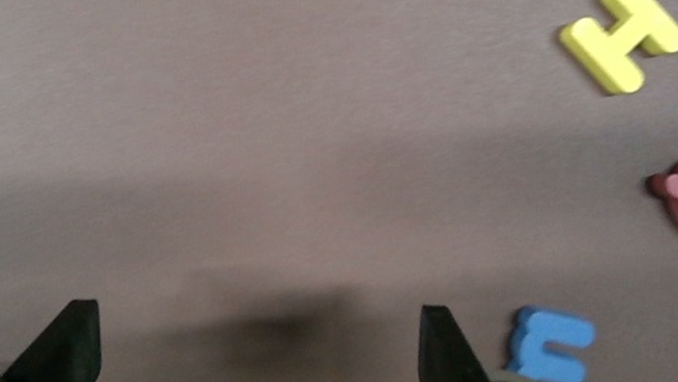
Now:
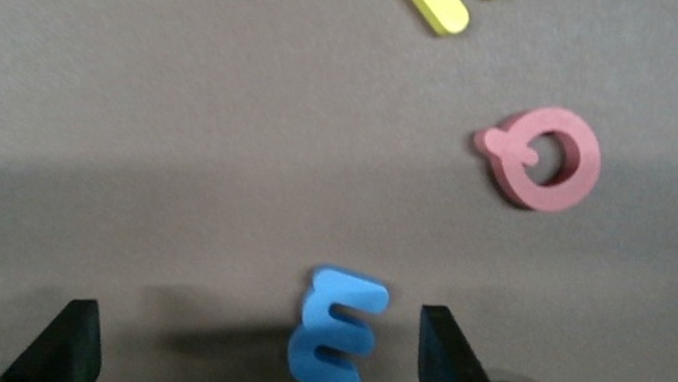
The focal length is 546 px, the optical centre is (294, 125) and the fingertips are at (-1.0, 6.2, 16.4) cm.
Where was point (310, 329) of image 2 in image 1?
[528, 365]
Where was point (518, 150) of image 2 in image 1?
out of view
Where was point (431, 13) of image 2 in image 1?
[607, 76]
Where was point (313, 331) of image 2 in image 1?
[531, 366]
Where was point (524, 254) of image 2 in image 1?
out of view
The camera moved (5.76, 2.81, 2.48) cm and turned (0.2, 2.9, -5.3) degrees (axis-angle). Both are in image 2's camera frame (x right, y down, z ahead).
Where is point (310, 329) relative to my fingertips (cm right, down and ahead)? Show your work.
Same point in image 1: (528, 365)
Lens distortion: small
Without the rotation = (528, 365) rotated by (-0.2, -2.9, 5.3) degrees = (474, 382)
Shift in x = 474 − 310 = 164 px
Pixels from centre = 474 − 294 = 180 px
Depth = (focal length × move right − pixels from centre × move ahead) ÷ shift = (546 × 5.76 − 180 × 2.48) ÷ 164 = (3144.96 − 446.4) ÷ 164 = 2698.56 ÷ 164 = 16.5 cm
Right of the camera = (x − centre x) × depth ÷ focal length = (310 − 294) × 16.5 ÷ 546 = 0.5 cm
Down from the camera = (y − centre y) × depth ÷ focal length = (329 − 125) × 16.5 ÷ 546 = 6.2 cm
Offset = (right, down, depth) − fingertips = (0.5, 6.2, 16.5) − (-1.0, 6.2, 16.4) = (1.5, 0.0, 0.1) cm
Would the fingertips close on that exact spot? yes
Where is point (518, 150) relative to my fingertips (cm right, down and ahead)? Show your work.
Same point in image 1: out of view, so can't triangulate
Estimated depth ≈ 16.8 cm
Right of the camera = (x − centre x) × depth ÷ focal length = (518 − 294) × 16.8 ÷ 546 = 6.9 cm
Down from the camera = (y − centre y) × depth ÷ focal length = (150 − 125) × 16.8 ÷ 546 = 0.8 cm
Offset = (right, down, depth) − fingertips = (6.9, 0.8, 16.8) − (-1.0, 6.2, 16.4) = (7.9, -5.4, 0.4) cm
Would the fingertips close on that exact spot? no
